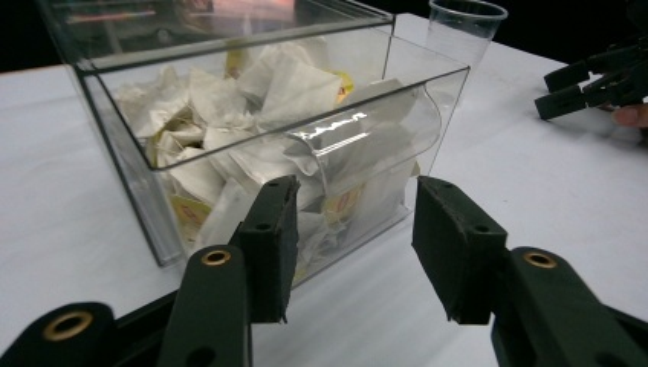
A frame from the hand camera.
The estimated depth of the cup at (465, 31) from the camera is 29.5 cm.
Measured point to point, the cup at (465, 31) and point (489, 37) are 2.6 cm apart.
From the viewpoint, point (347, 25) is farther than point (482, 279) by approximately 10.2 cm.
Between point (482, 279) and point (476, 110), the distance is 32.7 cm.
